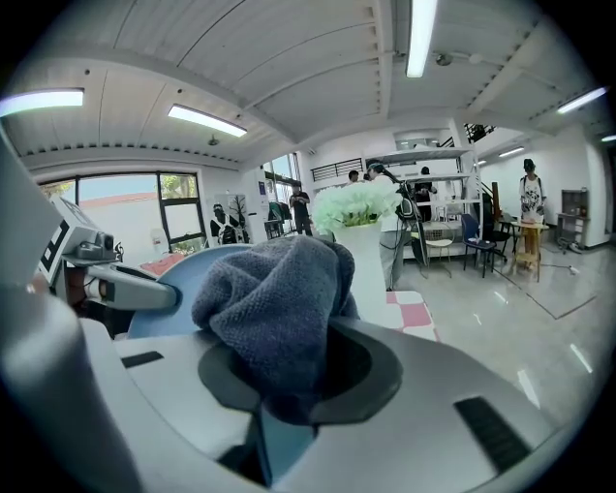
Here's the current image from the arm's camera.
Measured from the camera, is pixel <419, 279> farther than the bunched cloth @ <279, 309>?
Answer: Yep.
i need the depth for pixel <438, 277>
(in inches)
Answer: ~62.9 in.
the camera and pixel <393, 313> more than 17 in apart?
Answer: Nope.
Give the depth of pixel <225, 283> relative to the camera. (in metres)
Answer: ~0.070 m.
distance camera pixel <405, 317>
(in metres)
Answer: ~0.292 m.
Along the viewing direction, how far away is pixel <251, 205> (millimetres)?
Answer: ~4125 mm.
